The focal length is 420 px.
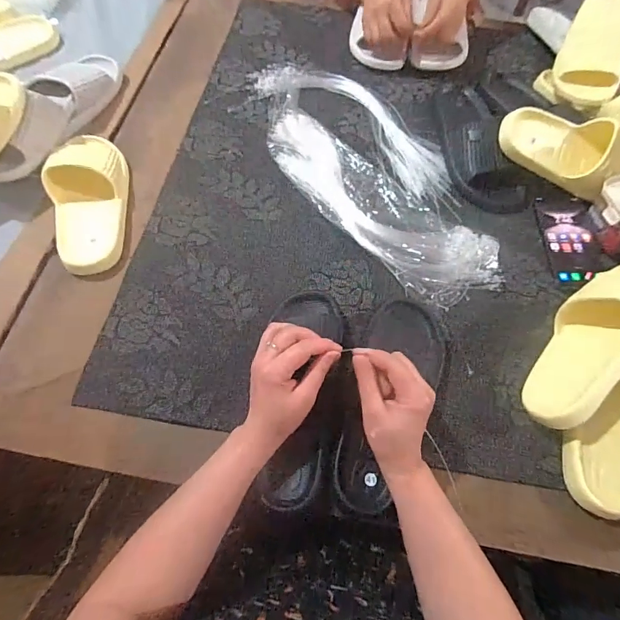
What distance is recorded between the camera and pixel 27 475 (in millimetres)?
815

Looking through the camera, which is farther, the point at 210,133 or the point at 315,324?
the point at 210,133

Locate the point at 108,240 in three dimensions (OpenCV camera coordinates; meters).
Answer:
(-0.290, -0.099, 0.598)

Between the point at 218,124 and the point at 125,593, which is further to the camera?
the point at 218,124

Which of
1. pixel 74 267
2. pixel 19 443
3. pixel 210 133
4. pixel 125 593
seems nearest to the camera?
pixel 125 593

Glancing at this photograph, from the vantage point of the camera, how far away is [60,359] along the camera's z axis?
54.9 centimetres

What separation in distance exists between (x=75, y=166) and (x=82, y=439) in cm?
37.5

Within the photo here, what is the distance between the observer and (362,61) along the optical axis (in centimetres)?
77.5

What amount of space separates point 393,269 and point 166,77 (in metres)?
0.564

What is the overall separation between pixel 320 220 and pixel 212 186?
7.20 inches

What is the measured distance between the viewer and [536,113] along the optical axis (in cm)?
60.4

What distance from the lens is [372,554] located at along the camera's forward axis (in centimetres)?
48.5

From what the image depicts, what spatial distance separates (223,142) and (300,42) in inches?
11.88

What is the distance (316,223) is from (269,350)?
0.262 m

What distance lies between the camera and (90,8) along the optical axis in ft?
2.791

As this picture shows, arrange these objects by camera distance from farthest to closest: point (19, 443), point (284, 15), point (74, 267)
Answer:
point (284, 15) → point (74, 267) → point (19, 443)

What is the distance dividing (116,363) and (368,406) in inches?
12.46

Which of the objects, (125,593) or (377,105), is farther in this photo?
(377,105)

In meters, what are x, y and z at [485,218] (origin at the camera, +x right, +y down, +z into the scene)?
(0.266, -0.139, 0.630)

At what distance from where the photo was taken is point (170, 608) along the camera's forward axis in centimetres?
38.1

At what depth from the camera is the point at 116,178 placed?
61.4 centimetres

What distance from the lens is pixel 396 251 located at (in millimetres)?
598

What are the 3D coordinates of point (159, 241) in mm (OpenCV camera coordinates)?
(-218, -99, 603)
